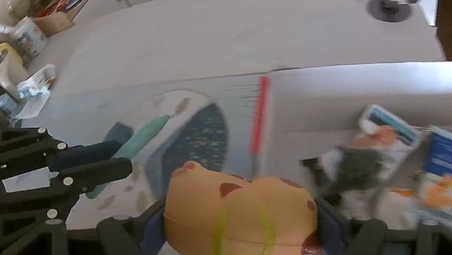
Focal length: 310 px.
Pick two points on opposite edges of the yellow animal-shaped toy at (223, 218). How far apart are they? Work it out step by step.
Actual size ~ 5.7 cm
Edge pixels: (165, 207), (315, 236)
Size in the image = sqrt((315 - 165)**2 + (236 - 207)**2) = 153 px
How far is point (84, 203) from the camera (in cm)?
37.7
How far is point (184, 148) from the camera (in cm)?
40.5
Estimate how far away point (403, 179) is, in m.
0.30
